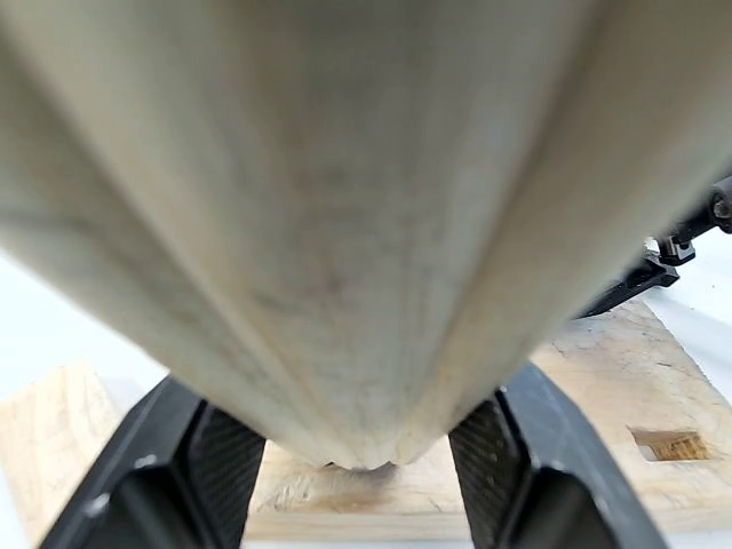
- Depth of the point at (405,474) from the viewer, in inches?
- Somewhere near 4.2 inches.
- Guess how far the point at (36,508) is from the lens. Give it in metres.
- The depth is 0.107 metres.
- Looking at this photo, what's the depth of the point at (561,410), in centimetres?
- It's roughly 6.1 centimetres from the lens.
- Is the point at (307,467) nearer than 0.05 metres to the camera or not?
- No.
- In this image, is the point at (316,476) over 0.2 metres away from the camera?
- No.
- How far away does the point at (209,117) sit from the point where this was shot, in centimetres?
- Looks like 3.4 centimetres.
